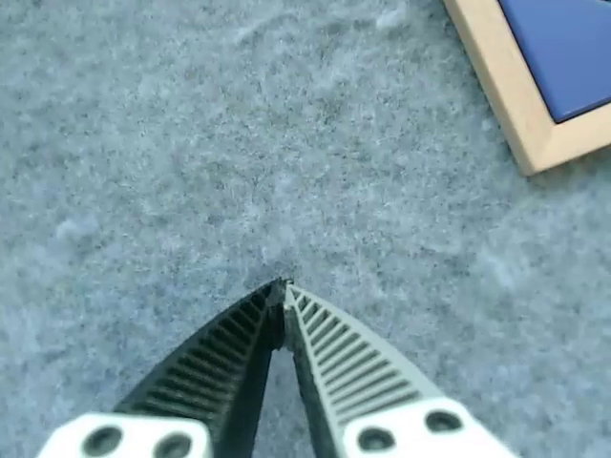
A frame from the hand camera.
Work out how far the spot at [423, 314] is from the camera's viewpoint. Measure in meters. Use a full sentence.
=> Relative to the camera, the spot at [423, 314] sits at a depth of 0.12 m.
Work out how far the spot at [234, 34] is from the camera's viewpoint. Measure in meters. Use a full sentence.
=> Relative to the camera, the spot at [234, 34] sits at a depth of 0.13 m.
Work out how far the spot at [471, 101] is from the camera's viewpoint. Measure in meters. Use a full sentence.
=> Relative to the camera, the spot at [471, 101] sits at a depth of 0.12 m.
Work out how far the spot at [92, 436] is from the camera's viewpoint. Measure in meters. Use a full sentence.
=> Relative to the camera, the spot at [92, 436] sits at a depth of 0.07 m.
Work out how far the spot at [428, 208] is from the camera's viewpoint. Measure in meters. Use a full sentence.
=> Relative to the camera, the spot at [428, 208] sits at a depth of 0.12 m.
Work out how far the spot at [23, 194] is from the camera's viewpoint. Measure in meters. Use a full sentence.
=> Relative to the camera, the spot at [23, 194] sits at a depth of 0.14 m.
